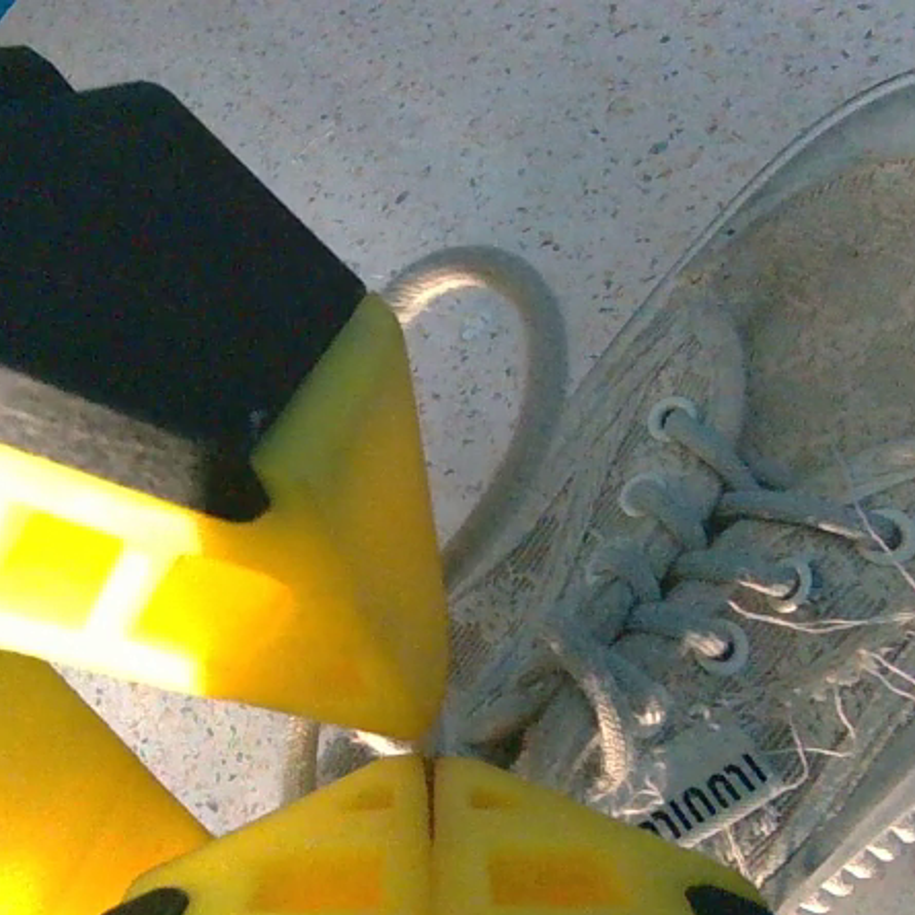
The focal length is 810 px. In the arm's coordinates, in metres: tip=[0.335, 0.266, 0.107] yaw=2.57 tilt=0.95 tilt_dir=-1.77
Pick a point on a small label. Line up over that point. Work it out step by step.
Small label: pixel (718, 776)
Where the gripper would land: (641, 817)
Error right in the picture ~ 0.026 m
Error up in the picture ~ 0.005 m
Picture right, in the arm's axes = (cos(yaw), sin(yaw)) = (cos(2.57), sin(2.57)) = (-0.841, 0.541)
Picture up, in the arm's axes = (-sin(yaw), cos(yaw)) = (-0.541, -0.841)
Move = error right * picture right + error up * picture up = 0.026 * (-0.841, 0.541) + 0.005 * (-0.541, -0.841) = (-0.025, 0.010) m
New position = tip + move = (0.335, 0.266) + (-0.025, 0.010) = (0.310, 0.276) m
Distance to move = sqrt((-0.025)**2 + 0.010**2) = 0.027 m
Lined up before the move (within 0.02 m)? 0.027 >= 0.02, so no
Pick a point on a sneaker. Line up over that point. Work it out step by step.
Sneaker: pixel (774, 626)
Where the gripper would land: (641, 817)
Error right in the picture ~ 0.037 m
Error up in the picture ~ 0.026 m
Picture right, in the arm's axes = (cos(yaw), sin(yaw)) = (cos(2.57), sin(2.57)) = (-0.841, 0.541)
Picture up, in the arm's axes = (-sin(yaw), cos(yaw)) = (-0.541, -0.841)
Move = error right * picture right + error up * picture up = 0.037 * (-0.841, 0.541) + 0.026 * (-0.541, -0.841) = (-0.045, -0.002) m
New position = tip + move = (0.335, 0.266) + (-0.045, -0.002) = (0.290, 0.264) m
Distance to move = sqrt((-0.045)**2 + (-0.002)**2) = 0.045 m
Lined up before the move (within 0.02 m)? 0.045 >= 0.02, so no
